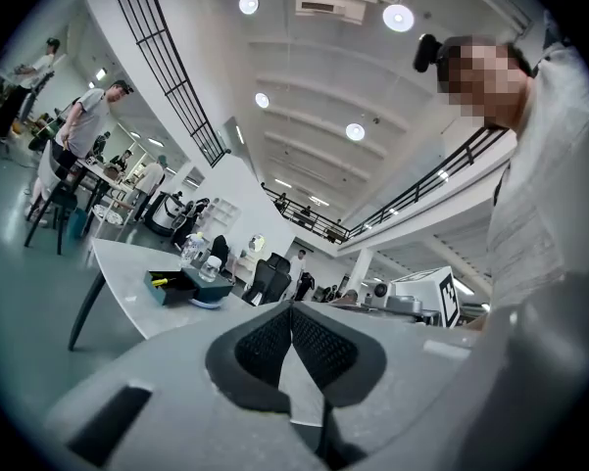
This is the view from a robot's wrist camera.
How far is the spot at x=301, y=160 from the spot at x=206, y=177 in m? 4.21
Guess how far the spot at x=286, y=287 is from the lens. Measure in m. 1.70
Give the depth of the spot at x=301, y=160 relative to the camera. Measure in m. 6.43
